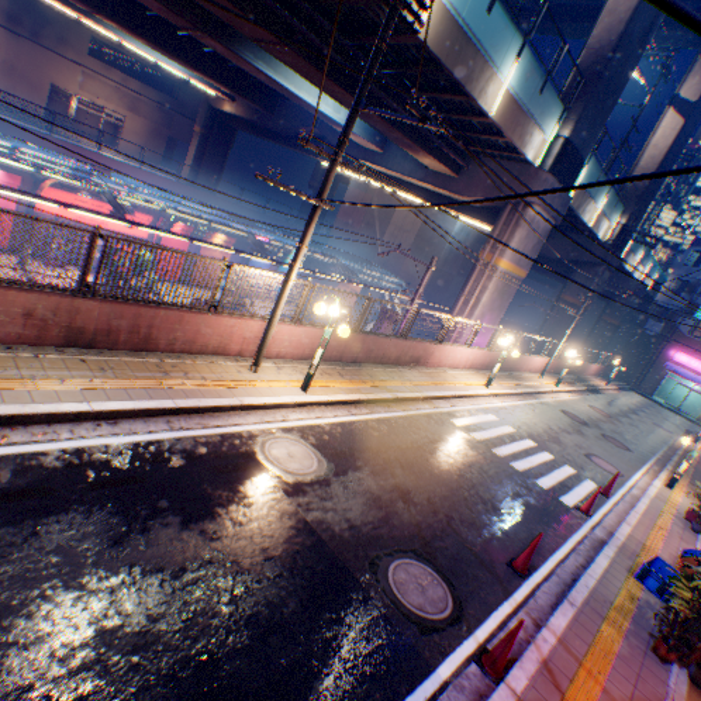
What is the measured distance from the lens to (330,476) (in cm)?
838

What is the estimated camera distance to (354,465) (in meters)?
9.10

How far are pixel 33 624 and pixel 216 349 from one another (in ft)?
22.4

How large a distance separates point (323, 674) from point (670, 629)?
5.83 m

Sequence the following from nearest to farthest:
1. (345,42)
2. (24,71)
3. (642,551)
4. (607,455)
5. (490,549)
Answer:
(490,549)
(642,551)
(345,42)
(607,455)
(24,71)

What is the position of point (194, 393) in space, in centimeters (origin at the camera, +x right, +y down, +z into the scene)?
(-297, 83, 872)

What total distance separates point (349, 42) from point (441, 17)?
339cm

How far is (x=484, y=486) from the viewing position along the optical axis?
420 inches

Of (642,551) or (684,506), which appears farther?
(684,506)

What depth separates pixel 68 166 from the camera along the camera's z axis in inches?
820

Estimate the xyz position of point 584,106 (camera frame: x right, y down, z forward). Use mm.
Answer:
(10235, -10609, 19466)

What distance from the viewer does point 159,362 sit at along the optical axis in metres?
9.28

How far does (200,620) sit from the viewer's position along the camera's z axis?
4.85m

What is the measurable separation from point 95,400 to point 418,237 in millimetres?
31895

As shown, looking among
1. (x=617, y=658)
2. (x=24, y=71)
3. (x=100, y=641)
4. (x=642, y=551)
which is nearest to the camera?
(x=100, y=641)

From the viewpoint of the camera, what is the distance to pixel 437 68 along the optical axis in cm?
1470

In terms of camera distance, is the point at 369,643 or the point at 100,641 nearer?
the point at 100,641

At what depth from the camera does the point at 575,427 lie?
1995cm

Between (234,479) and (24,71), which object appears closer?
(234,479)

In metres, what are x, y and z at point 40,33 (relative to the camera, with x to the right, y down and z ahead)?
(-25.70, -26.35, 38.50)

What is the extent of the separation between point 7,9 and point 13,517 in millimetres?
48626

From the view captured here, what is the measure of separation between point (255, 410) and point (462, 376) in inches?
459

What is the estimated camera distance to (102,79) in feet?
140
